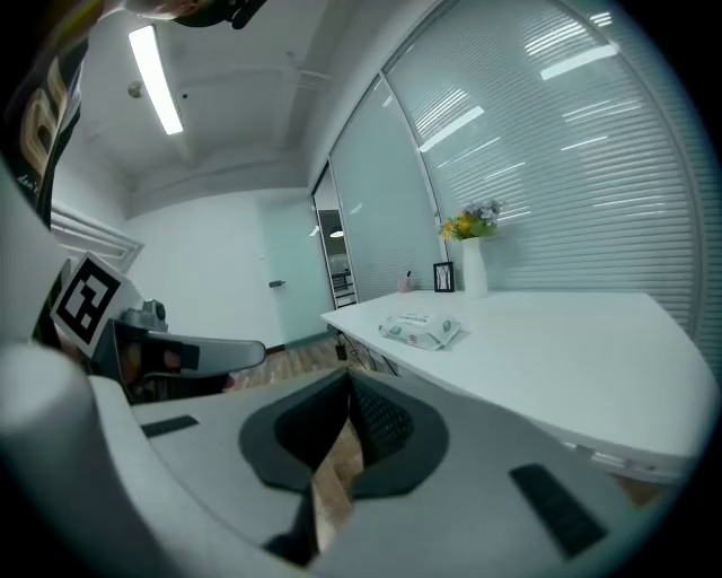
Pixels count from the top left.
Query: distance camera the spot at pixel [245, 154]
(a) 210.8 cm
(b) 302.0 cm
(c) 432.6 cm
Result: a
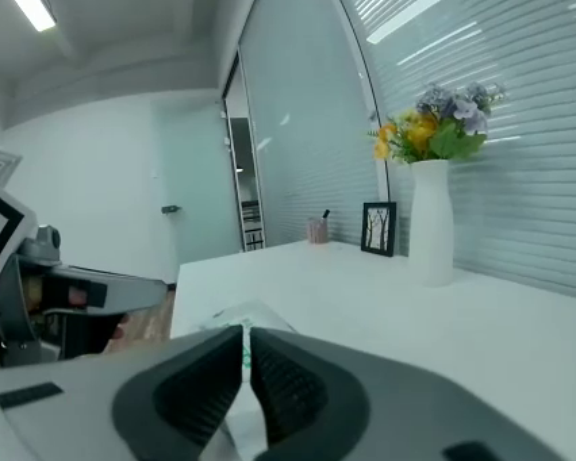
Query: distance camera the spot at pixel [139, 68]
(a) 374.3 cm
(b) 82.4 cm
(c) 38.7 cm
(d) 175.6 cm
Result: d
